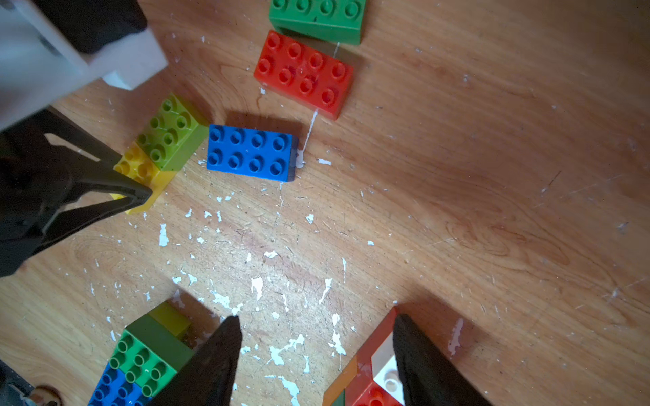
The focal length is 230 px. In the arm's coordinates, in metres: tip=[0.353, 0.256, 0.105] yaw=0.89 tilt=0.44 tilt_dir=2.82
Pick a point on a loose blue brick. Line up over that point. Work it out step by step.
Loose blue brick: at (251, 152)
Spot straight below the gripper: (338, 259)
Offset right in the image ≈ -0.063 m
Offset up in the image ≈ 0.078 m
Image right, in the arm's axes = (cos(yaw), sin(yaw)) = (cos(0.89), sin(0.89)) = (0.629, 0.777)
Image up, in the arm's axes = (-sin(yaw), cos(yaw)) = (-0.777, 0.629)
Move = offset right · image right + offset up · image up = -0.063 · (0.629, 0.777) + 0.078 · (-0.777, 0.629) = (-0.100, 0.000) m
Goal = tip + move = (0.353, 0.256) + (-0.100, 0.000) = (0.253, 0.256) m
Distance to move = √((-0.100)² + 0.000²) = 0.100 m
Lined up before the move (within 0.02 m)? 0.100 ≥ 0.02, so no
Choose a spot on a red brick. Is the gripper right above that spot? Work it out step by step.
Red brick: at (304, 73)
Spot straight below the gripper: (338, 259)
Offset right in the image ≈ -0.022 m
Offset up in the image ≈ 0.127 m
Image right, in the arm's axes = (cos(yaw), sin(yaw)) = (cos(0.89), sin(0.89)) = (0.629, 0.777)
Image up, in the arm's axes = (-sin(yaw), cos(yaw)) = (-0.777, 0.629)
Move = offset right · image right + offset up · image up = -0.022 · (0.629, 0.777) + 0.127 · (-0.777, 0.629) = (-0.113, 0.063) m
Goal = tip + move = (0.353, 0.256) + (-0.113, 0.063) = (0.240, 0.319) m
Distance to move = √((-0.113)² + 0.063²) = 0.129 m
Lined up (within 0.02 m)? 0.129 ≥ 0.02, so no
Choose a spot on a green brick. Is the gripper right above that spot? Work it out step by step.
Green brick: at (318, 18)
Spot straight below the gripper: (338, 259)
Offset right in the image ≈ -0.013 m
Offset up in the image ≈ 0.158 m
Image right, in the arm's axes = (cos(yaw), sin(yaw)) = (cos(0.89), sin(0.89)) = (0.629, 0.777)
Image up, in the arm's axes = (-sin(yaw), cos(yaw)) = (-0.777, 0.629)
Move = offset right · image right + offset up · image up = -0.013 · (0.629, 0.777) + 0.158 · (-0.777, 0.629) = (-0.131, 0.089) m
Goal = tip + move = (0.353, 0.256) + (-0.131, 0.089) = (0.222, 0.345) m
Distance to move = √((-0.131)² + 0.089²) = 0.158 m
Lined up (within 0.02 m)? 0.158 ≥ 0.02, so no
